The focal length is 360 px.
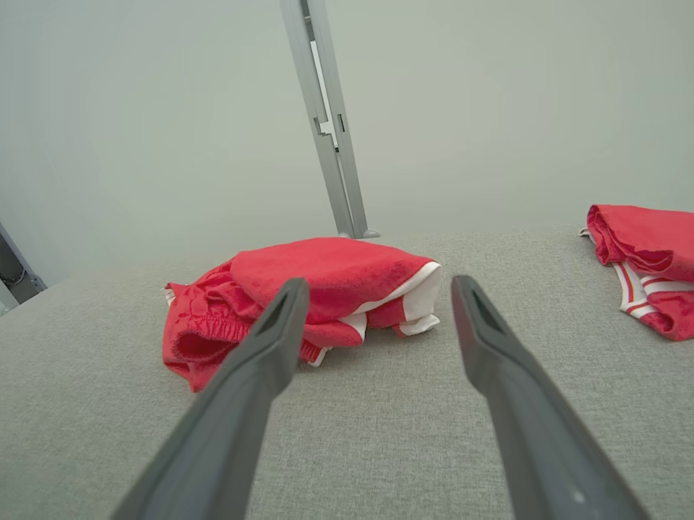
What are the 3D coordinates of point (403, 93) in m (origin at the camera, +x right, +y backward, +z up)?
(0.110, -0.682, 0.322)

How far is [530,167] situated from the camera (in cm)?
69.9

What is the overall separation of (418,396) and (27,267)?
54.58 inches

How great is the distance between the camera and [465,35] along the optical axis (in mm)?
611

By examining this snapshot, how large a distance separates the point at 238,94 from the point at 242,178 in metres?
0.180

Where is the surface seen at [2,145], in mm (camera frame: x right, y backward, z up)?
(-892, -929, 297)

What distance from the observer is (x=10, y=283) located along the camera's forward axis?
3.578ft

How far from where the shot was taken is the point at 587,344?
0.815 feet

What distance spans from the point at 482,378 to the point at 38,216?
1312 mm

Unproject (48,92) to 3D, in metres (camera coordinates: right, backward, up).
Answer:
(-0.689, -0.829, 0.387)

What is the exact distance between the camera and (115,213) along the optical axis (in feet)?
3.175

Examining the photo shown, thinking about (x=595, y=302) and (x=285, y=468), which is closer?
(x=285, y=468)

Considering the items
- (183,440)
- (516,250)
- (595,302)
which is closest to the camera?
(183,440)

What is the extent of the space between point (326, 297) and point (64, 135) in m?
0.977

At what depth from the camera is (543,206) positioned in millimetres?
732

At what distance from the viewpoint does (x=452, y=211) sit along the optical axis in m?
0.779

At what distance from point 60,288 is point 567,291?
725 millimetres

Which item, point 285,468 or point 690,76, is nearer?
point 285,468

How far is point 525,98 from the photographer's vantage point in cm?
64.0

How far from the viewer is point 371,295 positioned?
25.0 cm

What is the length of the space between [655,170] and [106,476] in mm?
925

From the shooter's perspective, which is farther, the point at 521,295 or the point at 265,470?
the point at 521,295

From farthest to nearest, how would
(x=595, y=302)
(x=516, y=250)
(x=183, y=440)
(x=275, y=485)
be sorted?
(x=516, y=250) > (x=595, y=302) > (x=275, y=485) > (x=183, y=440)
